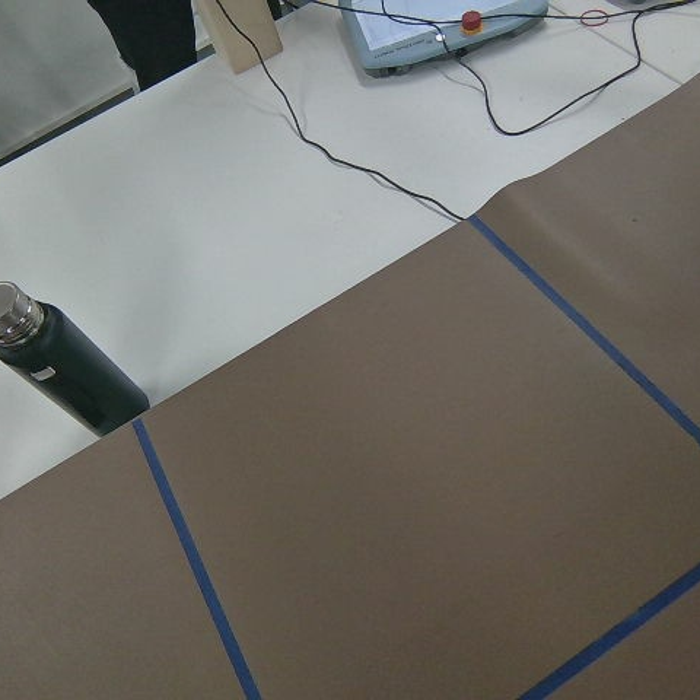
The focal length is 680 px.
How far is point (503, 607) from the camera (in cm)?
50.7
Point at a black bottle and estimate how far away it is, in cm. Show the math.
Position in the image: (56, 366)
Endpoints: (31, 384), (83, 331)
Apparent span = sqrt((83 - 31)^2 + (384 - 331)^2) = 74 px
Physical span: about 6.9 cm
Distance = focal length * physical span / apparent span = 680 * 6.9 / 74 = 63.4 cm
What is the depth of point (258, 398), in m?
0.648
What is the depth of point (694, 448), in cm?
54.3
